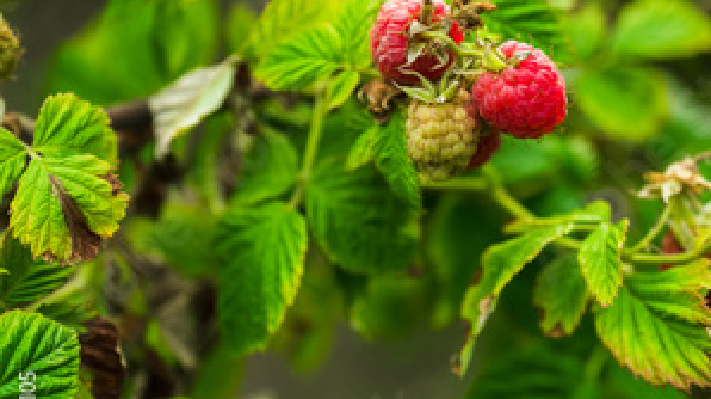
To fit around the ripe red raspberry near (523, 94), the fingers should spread 1.8 centimeters.
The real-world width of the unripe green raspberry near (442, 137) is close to 1.8 centimeters.
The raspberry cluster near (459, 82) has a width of 3.8 centimeters.
